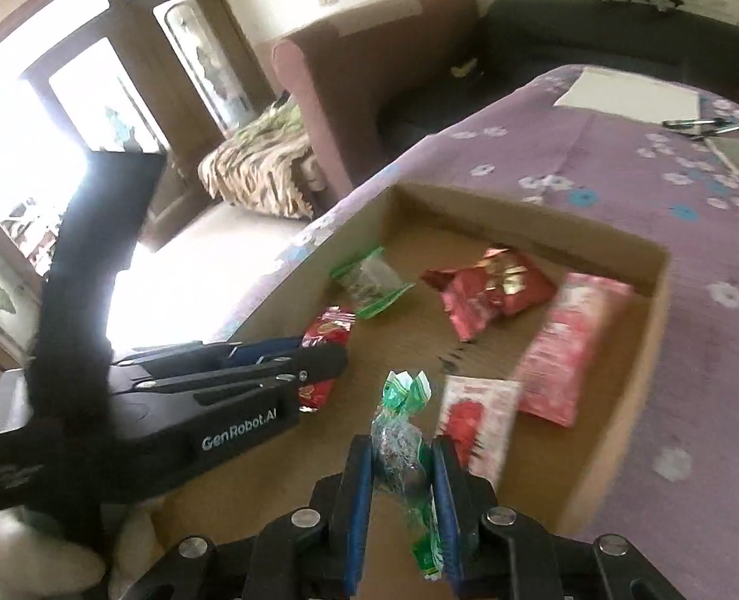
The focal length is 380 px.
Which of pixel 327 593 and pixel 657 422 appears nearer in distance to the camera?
pixel 327 593

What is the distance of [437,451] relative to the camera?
0.327 ft

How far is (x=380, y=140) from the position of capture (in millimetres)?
1331

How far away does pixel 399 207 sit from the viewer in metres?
0.283

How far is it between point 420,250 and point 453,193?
47 mm

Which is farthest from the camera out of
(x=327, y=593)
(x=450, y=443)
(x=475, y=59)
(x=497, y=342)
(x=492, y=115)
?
(x=475, y=59)

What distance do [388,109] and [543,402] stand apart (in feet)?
4.337

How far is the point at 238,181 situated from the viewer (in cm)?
202.9

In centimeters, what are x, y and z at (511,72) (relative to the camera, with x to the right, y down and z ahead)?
(53.0, -92.6, 121.1)

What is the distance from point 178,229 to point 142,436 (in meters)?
3.073

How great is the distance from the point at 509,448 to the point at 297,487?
0.108 m

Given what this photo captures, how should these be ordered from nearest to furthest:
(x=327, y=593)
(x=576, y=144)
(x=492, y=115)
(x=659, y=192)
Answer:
(x=327, y=593), (x=659, y=192), (x=576, y=144), (x=492, y=115)

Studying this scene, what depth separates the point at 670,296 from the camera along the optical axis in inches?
6.80

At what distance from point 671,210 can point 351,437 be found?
0.936 feet

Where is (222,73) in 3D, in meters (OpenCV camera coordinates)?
(-1.229, -1.899, 2.523)

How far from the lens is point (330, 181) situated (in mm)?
1458

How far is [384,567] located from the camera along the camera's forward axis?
0.440ft

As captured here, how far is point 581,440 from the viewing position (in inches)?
5.57

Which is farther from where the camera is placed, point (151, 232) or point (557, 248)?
point (151, 232)

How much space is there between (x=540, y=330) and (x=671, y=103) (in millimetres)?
435

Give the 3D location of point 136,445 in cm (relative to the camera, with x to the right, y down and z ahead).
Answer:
(-6.3, 3.6, 8.0)

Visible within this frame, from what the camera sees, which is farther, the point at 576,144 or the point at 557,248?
the point at 576,144

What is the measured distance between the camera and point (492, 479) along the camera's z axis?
5.32 inches
